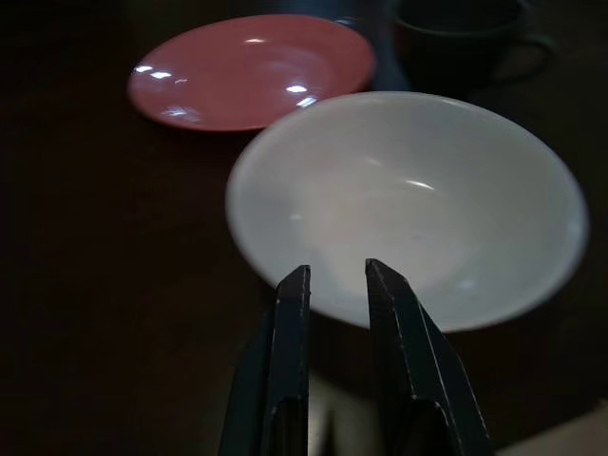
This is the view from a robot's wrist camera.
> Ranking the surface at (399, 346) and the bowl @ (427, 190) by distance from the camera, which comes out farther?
the bowl @ (427, 190)
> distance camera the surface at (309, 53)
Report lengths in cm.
approx. 37.0 cm
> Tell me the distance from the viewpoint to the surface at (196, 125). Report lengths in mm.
approx. 292 mm
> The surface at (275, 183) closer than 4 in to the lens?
no
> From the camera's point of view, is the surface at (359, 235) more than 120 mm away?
yes
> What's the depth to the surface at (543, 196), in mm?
approx. 182 mm
